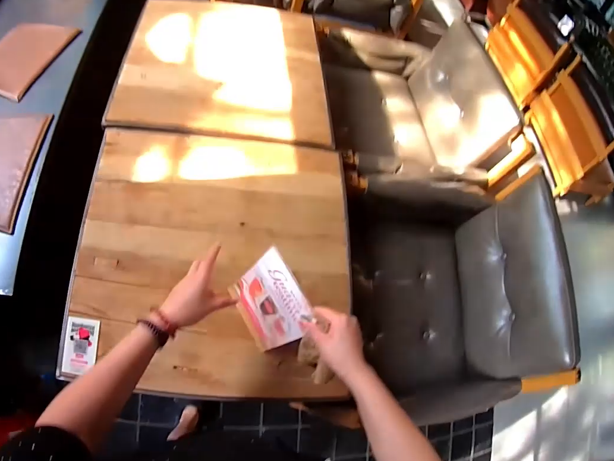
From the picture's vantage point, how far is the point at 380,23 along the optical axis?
177.4cm

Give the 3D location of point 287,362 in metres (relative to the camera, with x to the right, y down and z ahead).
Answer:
(-0.030, 0.268, 0.714)

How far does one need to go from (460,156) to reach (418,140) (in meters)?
0.174

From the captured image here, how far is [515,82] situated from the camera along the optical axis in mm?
2309

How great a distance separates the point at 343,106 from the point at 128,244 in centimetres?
97.1

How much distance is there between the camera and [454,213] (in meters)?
1.203

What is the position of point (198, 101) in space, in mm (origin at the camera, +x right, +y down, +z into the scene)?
(-272, -337, 882)

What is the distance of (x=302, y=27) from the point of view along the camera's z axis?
112.6 cm

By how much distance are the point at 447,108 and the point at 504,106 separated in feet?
0.934

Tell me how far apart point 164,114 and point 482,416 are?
6.160 ft

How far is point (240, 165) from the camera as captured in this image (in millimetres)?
840

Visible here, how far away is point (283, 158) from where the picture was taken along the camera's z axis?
0.894 meters

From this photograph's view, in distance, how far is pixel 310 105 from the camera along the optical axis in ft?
3.200

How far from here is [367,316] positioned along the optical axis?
3.711 feet

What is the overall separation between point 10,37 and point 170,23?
74.8 cm

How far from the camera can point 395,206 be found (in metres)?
1.119

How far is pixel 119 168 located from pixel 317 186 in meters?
0.473

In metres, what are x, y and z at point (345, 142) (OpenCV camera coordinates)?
(0.143, -0.305, 1.266)

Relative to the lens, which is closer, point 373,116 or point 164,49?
point 164,49
